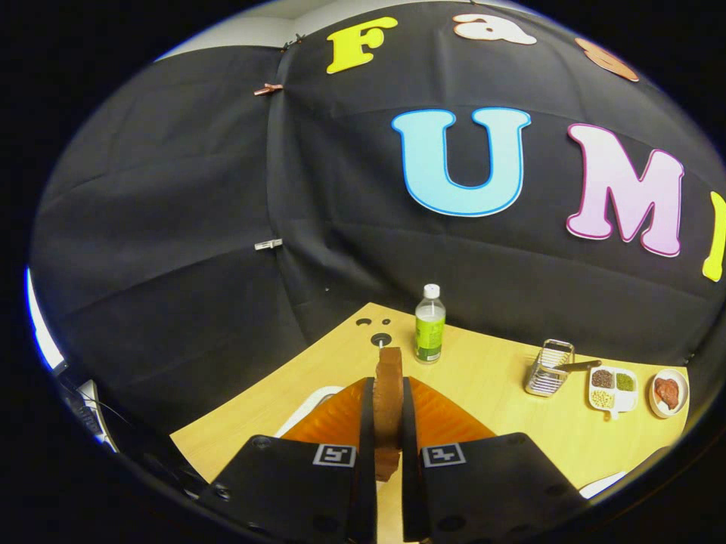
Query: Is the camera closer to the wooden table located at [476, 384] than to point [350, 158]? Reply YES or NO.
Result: YES.
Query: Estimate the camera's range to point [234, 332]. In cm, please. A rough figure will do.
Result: I'd estimate 72 cm.
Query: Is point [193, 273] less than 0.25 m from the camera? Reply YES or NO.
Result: NO.
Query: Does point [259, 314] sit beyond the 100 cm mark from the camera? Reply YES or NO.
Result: NO.
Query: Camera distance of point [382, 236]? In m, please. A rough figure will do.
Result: Its depth is about 0.71 m.
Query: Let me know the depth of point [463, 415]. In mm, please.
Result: It's about 87 mm away.
